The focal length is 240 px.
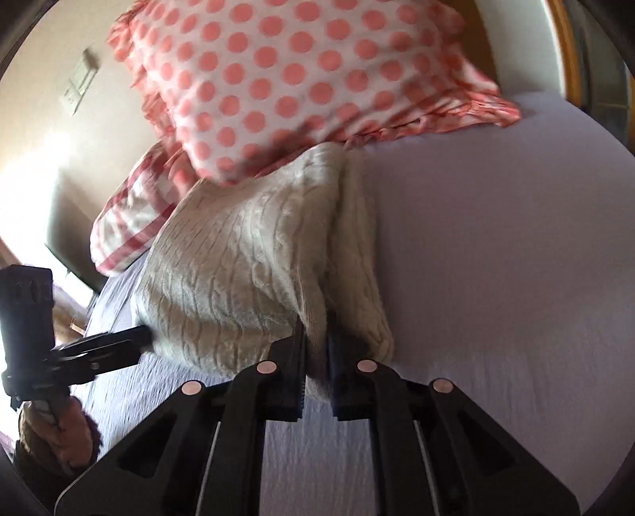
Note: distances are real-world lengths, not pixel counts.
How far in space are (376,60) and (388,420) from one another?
30.5cm

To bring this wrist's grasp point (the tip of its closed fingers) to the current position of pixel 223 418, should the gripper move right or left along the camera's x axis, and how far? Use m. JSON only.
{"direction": "left", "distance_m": 0.028}

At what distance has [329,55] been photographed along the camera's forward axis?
7.91 inches

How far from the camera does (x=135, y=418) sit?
6.49 inches

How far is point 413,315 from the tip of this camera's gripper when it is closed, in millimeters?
56

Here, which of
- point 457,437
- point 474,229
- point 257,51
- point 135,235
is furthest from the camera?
point 135,235

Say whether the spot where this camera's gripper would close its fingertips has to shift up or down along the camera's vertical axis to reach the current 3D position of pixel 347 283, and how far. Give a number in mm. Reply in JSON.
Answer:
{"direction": "up", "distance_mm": 22}

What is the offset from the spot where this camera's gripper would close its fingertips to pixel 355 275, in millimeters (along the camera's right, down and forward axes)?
(21, -27, 9)

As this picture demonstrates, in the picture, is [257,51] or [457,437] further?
[257,51]

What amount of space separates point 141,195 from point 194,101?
0.660ft

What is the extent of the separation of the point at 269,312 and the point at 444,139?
24.5 cm

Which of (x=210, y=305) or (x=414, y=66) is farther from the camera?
(x=414, y=66)

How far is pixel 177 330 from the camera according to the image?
152 mm

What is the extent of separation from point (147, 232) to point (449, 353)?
0.489 m

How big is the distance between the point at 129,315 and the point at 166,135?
0.311 meters

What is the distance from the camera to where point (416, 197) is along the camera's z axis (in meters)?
0.186

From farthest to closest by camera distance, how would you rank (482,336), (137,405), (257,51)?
(257,51) > (137,405) > (482,336)

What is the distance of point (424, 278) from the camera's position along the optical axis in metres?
0.142

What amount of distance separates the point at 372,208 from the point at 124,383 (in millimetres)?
358

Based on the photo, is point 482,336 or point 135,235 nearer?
point 482,336

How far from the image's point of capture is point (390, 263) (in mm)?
161

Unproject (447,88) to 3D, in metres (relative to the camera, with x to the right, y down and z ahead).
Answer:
(0.169, -0.220, 0.226)

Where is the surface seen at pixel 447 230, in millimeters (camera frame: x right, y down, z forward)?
(92, -20, 154)

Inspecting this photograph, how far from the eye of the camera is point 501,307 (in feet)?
0.347

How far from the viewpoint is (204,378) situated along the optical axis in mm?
166

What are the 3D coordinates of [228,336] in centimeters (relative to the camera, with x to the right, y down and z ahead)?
(-5.5, 4.8, 14.0)

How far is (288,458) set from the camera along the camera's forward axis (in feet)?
0.352
